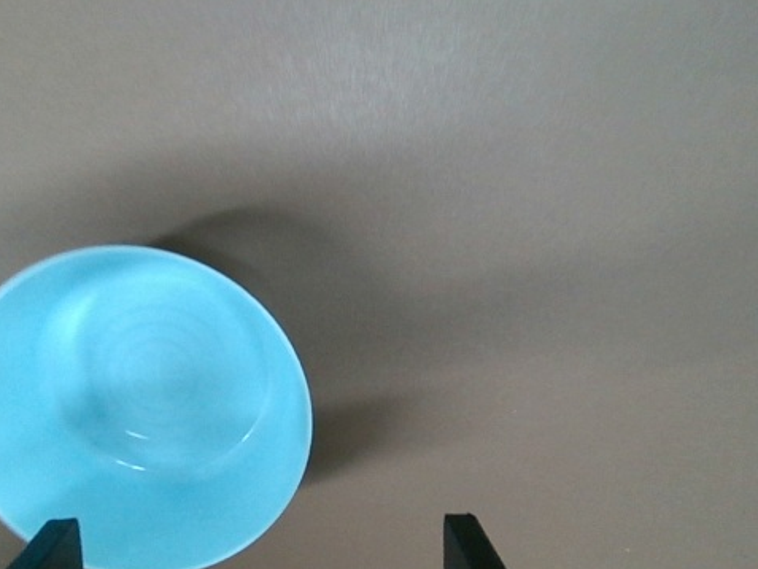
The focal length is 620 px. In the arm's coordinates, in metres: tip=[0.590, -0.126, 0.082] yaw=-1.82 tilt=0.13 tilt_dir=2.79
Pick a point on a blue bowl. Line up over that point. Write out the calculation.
Blue bowl: at (127, 406)
Spot straight below the gripper: (277, 411)
Offset right in the picture ≈ -0.062 m
Offset up in the picture ≈ -0.003 m
Picture right, in the arm's axes = (cos(yaw), sin(yaw)) = (cos(-1.82), sin(-1.82)) = (-0.247, -0.969)
Picture up, in the arm's axes = (-sin(yaw), cos(yaw)) = (0.969, -0.247)
Move = offset right × picture right + offset up × picture up = -0.062 × (-0.247, -0.969) + (-0.003) × (0.969, -0.247) = (0.012, 0.061) m
Target = tip + move = (0.590, -0.126) + (0.012, 0.061) = (0.602, -0.065) m
Distance to move = √(0.012² + 0.061²) = 0.062 m
Lined up before moving (within 0.02 m)? 0.062 ≥ 0.02, so no
